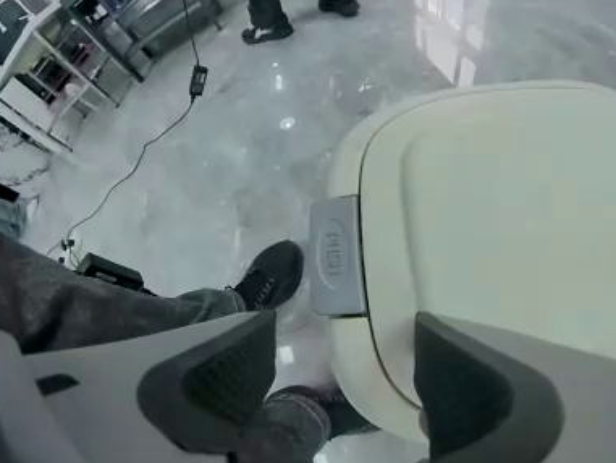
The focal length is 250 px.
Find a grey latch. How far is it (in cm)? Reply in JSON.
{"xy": [332, 254], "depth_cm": 12.7}
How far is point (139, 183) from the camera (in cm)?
83.7
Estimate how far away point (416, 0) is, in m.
0.896
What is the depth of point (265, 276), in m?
0.497
